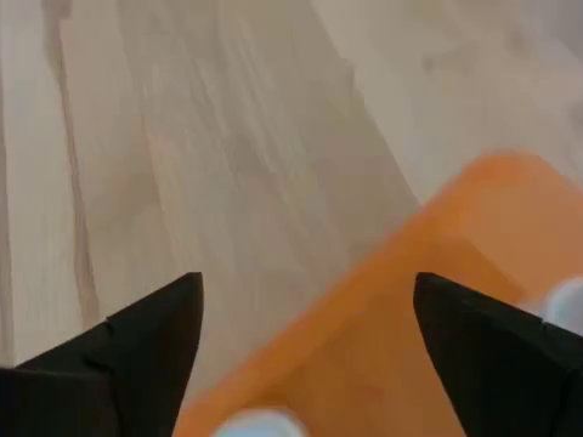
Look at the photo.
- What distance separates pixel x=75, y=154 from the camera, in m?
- 0.248 m, roughly.
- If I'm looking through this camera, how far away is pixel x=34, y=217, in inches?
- Roughly 9.1 in from the viewpoint.
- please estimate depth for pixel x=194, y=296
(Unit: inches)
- 3.7 in from the camera.
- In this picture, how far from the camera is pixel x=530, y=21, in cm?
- I'd estimate 27.8 cm.
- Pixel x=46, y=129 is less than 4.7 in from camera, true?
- No.
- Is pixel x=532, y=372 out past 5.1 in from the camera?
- No.
